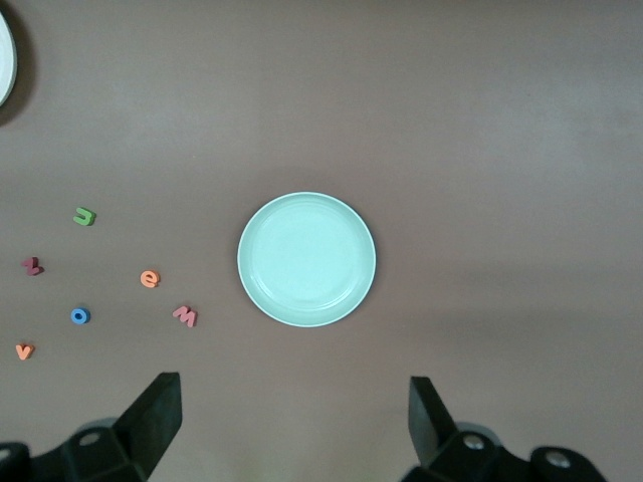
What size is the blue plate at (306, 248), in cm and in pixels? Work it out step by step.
Real size ≈ 19.9 cm
Edge pixels: (258, 211), (355, 307)
Size in the image = √((355 - 258)² + (307 - 211)²) = 136 px
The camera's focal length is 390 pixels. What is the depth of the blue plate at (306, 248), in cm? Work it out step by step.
Depth = focal length × real size / size in the image = 390 × 19.9 / 136 = 57.1 cm
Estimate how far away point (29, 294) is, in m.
0.607
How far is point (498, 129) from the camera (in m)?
0.545
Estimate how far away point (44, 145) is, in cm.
56.7
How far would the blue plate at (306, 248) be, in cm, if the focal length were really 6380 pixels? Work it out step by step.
Depth = focal length × real size / size in the image = 6380 × 19.9 / 136 = 933.5 cm
